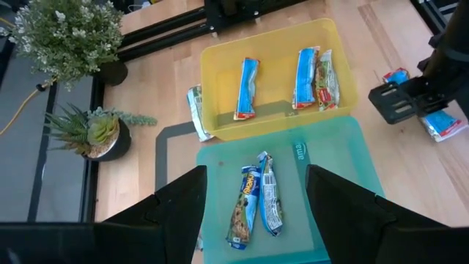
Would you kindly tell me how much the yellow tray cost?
I can't tell its price from the photo.

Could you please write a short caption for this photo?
A robot's workspace with wrapped items, two colourful trays and potted plants on a wooden surface.

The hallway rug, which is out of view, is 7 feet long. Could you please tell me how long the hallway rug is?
7 feet

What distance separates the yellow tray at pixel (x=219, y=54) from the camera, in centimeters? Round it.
48

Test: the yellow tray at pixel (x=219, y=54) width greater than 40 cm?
no

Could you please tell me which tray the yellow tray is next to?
The yellow tray is next to the teal tray.

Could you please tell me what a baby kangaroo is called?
A joey

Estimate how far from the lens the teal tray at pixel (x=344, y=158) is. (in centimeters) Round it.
39

